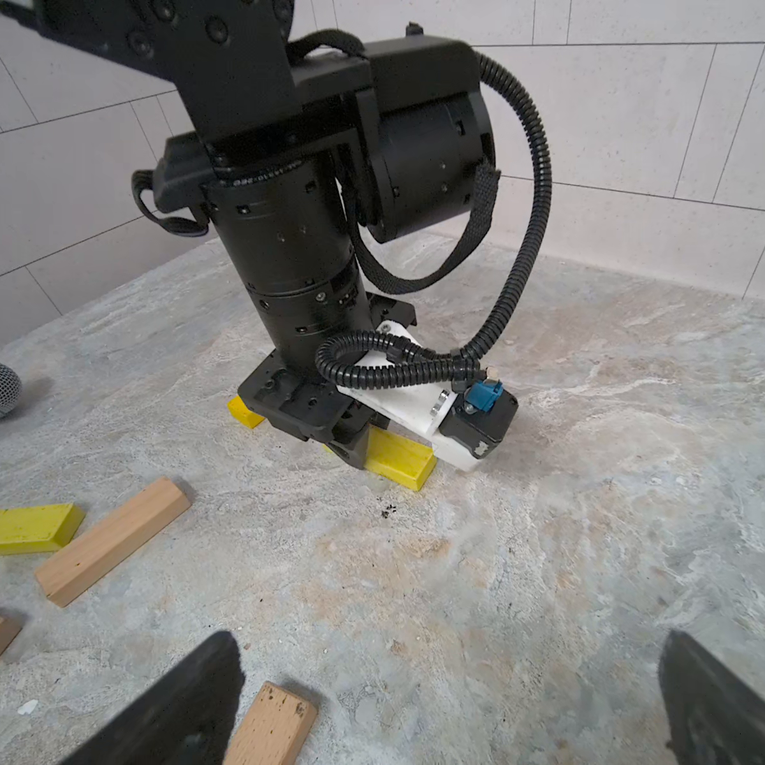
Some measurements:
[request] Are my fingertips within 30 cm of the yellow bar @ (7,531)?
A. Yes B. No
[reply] B
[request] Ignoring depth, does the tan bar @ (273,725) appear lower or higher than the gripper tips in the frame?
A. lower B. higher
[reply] A
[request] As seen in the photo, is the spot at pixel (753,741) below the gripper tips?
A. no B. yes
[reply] B
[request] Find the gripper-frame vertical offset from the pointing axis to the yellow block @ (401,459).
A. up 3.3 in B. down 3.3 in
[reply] B
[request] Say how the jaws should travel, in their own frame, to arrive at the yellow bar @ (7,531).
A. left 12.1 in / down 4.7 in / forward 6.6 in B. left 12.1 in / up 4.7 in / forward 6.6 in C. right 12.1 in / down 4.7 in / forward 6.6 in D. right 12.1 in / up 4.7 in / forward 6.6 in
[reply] A
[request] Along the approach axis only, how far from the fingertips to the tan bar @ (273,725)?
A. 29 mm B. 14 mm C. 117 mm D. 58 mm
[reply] D
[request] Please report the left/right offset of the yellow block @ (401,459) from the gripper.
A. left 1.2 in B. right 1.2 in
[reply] A
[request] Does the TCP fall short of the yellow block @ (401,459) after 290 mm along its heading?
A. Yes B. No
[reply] B
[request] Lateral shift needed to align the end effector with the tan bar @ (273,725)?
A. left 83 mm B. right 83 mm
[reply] A
